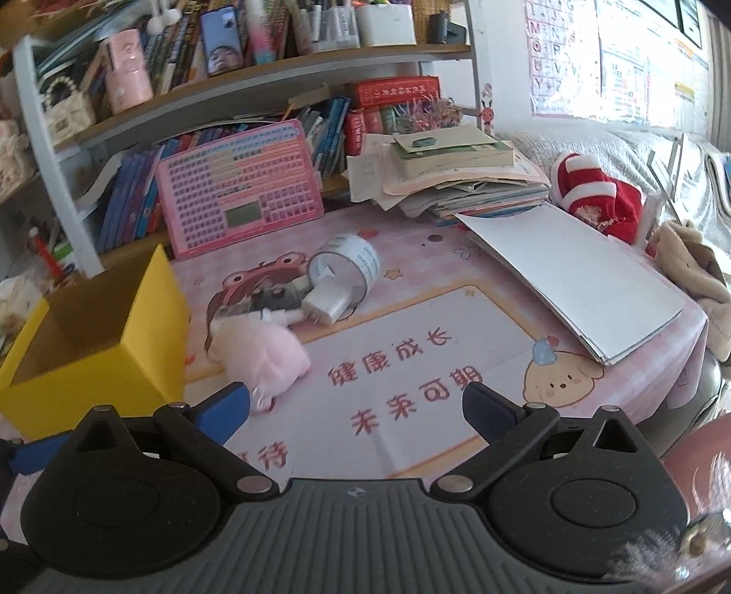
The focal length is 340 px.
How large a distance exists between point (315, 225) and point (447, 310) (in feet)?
1.14

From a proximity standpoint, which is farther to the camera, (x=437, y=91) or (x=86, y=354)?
(x=437, y=91)

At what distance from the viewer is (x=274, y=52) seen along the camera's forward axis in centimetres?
52.2

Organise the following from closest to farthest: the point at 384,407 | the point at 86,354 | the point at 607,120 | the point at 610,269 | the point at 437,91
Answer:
the point at 384,407, the point at 610,269, the point at 86,354, the point at 437,91, the point at 607,120

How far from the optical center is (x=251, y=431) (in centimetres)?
30.4

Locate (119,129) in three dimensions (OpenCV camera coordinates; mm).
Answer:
(-506, -387, 545)

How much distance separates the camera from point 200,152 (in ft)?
1.92

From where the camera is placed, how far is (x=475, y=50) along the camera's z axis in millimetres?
550

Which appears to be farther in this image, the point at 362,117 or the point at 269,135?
the point at 362,117

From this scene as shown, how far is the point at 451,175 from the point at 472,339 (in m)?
0.29

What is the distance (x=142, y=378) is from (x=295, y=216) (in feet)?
1.52

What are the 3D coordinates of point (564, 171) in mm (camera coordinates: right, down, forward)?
(602, -383, 776)

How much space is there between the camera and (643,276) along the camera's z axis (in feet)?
1.19

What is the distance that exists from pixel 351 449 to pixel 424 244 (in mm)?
352

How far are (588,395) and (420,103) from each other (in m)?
0.71

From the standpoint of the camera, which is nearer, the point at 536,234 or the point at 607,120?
the point at 536,234

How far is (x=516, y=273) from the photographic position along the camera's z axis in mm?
402

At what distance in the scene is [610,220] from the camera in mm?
709

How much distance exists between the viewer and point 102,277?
0.39 metres

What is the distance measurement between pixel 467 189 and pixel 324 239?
0.26 metres

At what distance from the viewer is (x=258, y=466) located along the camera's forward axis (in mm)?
272

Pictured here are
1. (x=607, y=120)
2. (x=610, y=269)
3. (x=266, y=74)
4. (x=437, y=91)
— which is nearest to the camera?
(x=610, y=269)

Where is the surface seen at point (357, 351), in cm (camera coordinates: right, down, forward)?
(0.7, 4.8, 37.0)
